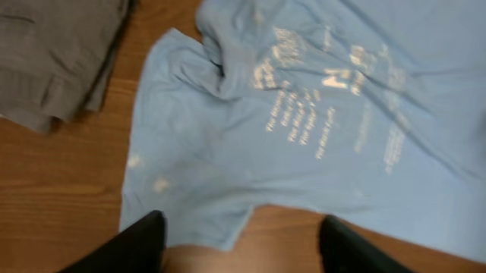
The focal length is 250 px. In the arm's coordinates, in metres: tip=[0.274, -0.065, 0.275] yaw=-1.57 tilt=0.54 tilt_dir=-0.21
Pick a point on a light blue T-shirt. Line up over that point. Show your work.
Light blue T-shirt: at (314, 113)
Spot straight below the gripper: (218, 172)
Offset right in the image ~ 0.151 m
Offset up in the image ~ 0.095 m
Image right, in the arm's axes = (cos(yaw), sin(yaw)) = (cos(-1.57), sin(-1.57)) = (0.001, -1.000)
Image up, in the arm's axes = (-sin(yaw), cos(yaw)) = (1.000, 0.001)
Move = offset right * image right + offset up * image up = 0.151 * (0.001, -1.000) + 0.095 * (1.000, 0.001) = (0.095, -0.151) m
Target = tip + move = (0.274, -0.065) + (0.095, -0.151) = (0.369, -0.216) m
Length of the move = sqrt(0.095**2 + (-0.151)**2) = 0.178 m
Lined up to begin with (within 0.02 m)? 0.178 >= 0.02, so no
